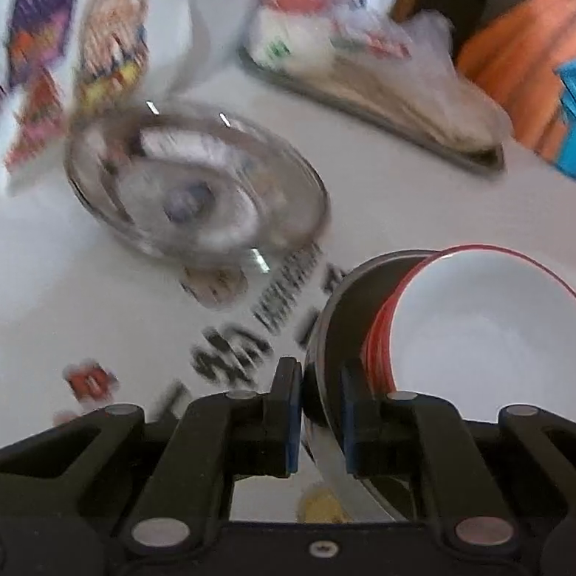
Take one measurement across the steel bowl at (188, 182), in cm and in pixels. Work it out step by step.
Physical size ≈ 16.2 cm
Edge pixels: (66, 153), (328, 217)
Size in pixels = √((328 - 66)² + (217 - 153)²) = 270 px
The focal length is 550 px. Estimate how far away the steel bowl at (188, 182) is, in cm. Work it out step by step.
Depth = focal length × physical size / size in pixels = 550 × 16.2 / 270 = 33.0 cm
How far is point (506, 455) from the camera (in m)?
0.088
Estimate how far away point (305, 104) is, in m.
0.539
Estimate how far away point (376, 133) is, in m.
0.544
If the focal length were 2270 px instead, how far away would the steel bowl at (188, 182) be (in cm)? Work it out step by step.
Depth = focal length × physical size / size in pixels = 2270 × 16.2 / 270 = 136.2 cm
